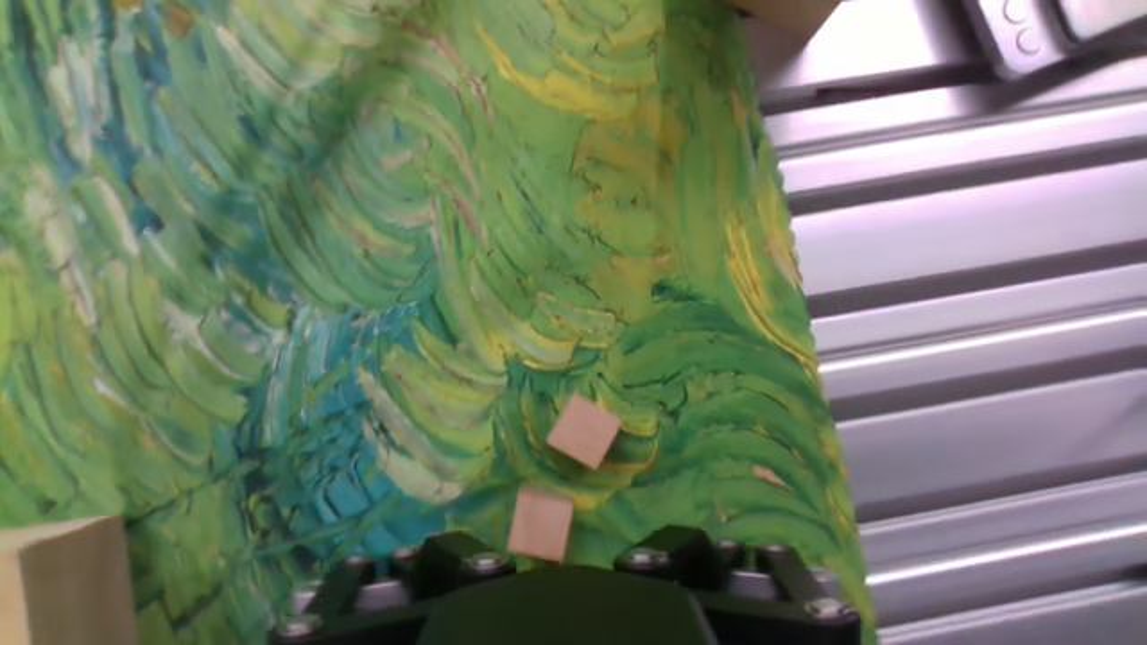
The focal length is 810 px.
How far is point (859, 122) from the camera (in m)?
0.317
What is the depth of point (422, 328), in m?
0.303
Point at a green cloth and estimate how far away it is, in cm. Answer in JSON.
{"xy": [391, 217], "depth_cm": 30.6}
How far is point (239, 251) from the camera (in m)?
0.301
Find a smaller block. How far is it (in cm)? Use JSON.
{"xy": [543, 511], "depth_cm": 28.3}
